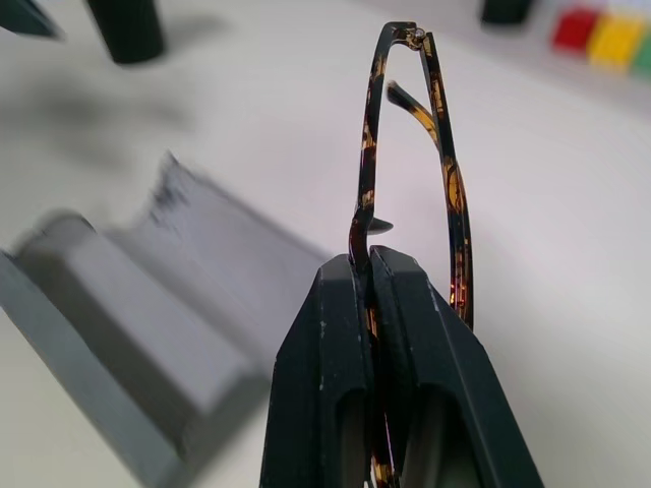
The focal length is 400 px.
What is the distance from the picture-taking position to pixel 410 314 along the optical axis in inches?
2.63

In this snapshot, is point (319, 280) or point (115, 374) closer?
point (319, 280)

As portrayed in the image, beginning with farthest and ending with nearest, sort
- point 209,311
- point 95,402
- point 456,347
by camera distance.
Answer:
point 209,311 > point 95,402 > point 456,347

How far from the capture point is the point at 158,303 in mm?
211

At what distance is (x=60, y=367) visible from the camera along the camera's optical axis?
16.5cm

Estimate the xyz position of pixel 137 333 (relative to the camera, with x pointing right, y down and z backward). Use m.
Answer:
(-0.091, 0.045, -0.195)

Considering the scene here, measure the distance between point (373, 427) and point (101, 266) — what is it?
20.4 centimetres

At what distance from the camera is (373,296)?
0.08 metres

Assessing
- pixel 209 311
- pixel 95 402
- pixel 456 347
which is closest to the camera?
pixel 456 347

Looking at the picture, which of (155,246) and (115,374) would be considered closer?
(115,374)

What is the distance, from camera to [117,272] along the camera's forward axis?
0.22 metres

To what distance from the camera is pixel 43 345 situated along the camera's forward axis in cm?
17.3

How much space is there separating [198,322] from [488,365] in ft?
0.56

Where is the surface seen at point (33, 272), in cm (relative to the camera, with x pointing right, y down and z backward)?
(-15.0, 1.6, -20.5)

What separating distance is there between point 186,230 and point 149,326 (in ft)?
0.24

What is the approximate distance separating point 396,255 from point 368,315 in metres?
0.01

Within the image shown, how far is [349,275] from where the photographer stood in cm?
7.9

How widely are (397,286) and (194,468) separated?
0.439 ft

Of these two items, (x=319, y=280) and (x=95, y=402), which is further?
(x=95, y=402)

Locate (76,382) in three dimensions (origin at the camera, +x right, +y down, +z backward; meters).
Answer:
(-0.100, 0.057, -0.160)

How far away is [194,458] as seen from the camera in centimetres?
15.3

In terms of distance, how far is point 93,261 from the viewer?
222 millimetres
